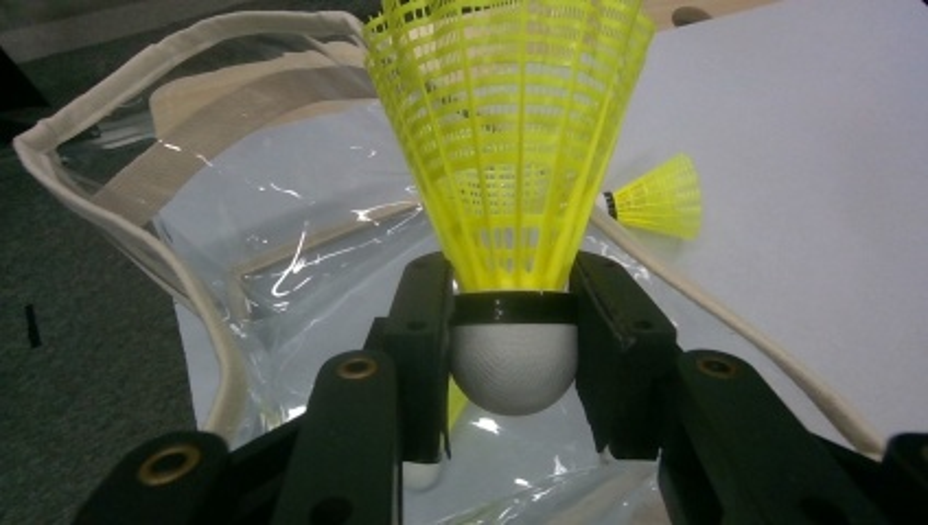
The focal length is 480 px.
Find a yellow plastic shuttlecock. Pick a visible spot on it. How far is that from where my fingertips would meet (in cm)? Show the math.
Where the fingertips would meet: pixel (505, 294), depth ≈ 11.4 cm
Yellow plastic shuttlecock: pixel (655, 204), depth ≈ 34.7 cm
Forward = object depth − fingertip depth = 34.7 − 11.4 = 23.3 cm
Right of the fingertips ≈ 13.0 cm
Down from the fingertips ≈ -5.0 cm
Total distance = √(forward² + right² + down²) = √(23.3² + 13.0² + (-5.0)²) = 27.1 cm
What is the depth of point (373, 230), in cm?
35.3
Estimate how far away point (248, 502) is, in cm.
6.3
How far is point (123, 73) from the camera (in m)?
0.220
